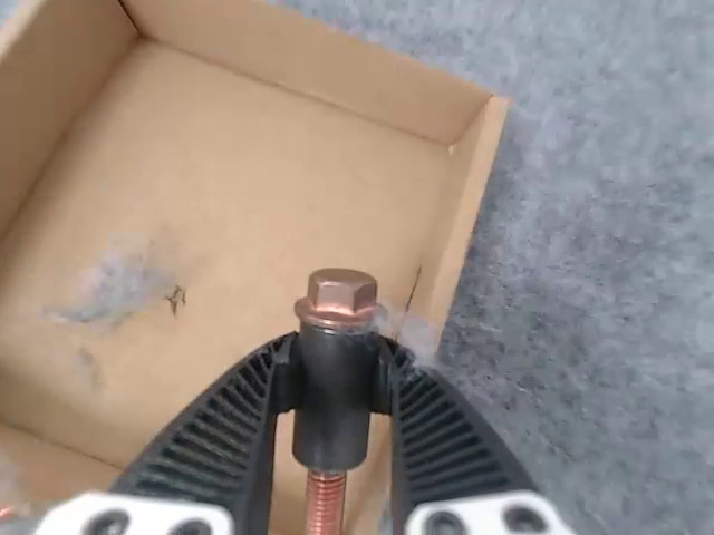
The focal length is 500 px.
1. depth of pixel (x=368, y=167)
approx. 25.3 cm
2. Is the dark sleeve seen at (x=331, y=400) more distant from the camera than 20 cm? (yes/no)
no
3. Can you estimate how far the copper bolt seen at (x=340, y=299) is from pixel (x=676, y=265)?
approx. 22.5 cm
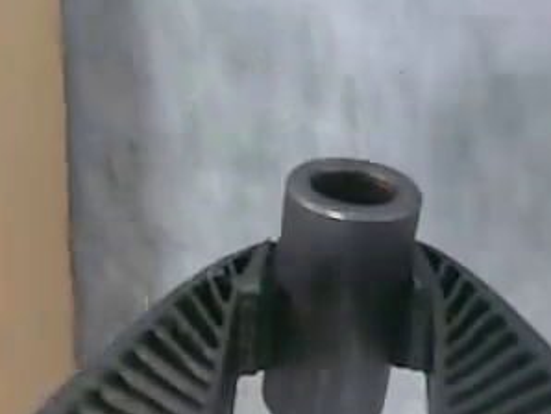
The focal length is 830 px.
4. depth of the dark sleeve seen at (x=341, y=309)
approx. 11.5 cm
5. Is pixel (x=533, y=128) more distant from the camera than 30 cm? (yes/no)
no
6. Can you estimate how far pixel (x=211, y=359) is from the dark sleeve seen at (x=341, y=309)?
approx. 2.0 cm
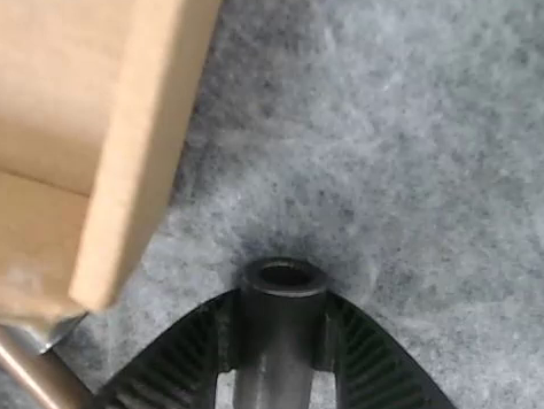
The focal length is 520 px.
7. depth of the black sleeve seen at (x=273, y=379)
approx. 10.8 cm
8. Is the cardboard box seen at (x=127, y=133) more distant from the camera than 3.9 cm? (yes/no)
yes
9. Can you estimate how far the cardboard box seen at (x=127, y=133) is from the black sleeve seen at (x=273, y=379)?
approx. 6.5 cm
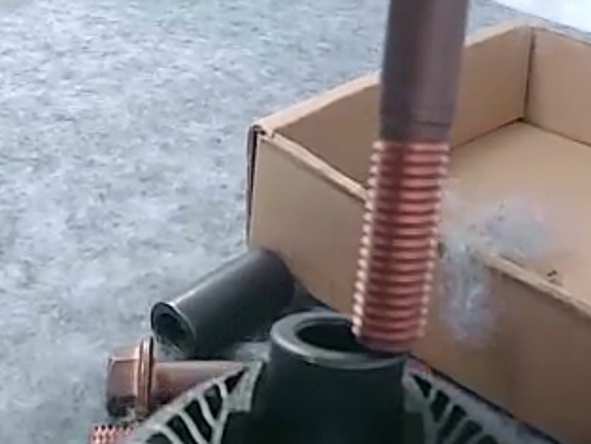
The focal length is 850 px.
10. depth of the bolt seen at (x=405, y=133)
approx. 9.6 cm
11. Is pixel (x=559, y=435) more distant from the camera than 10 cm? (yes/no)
yes
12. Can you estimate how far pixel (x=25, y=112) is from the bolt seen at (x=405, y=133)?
approx. 25.2 cm
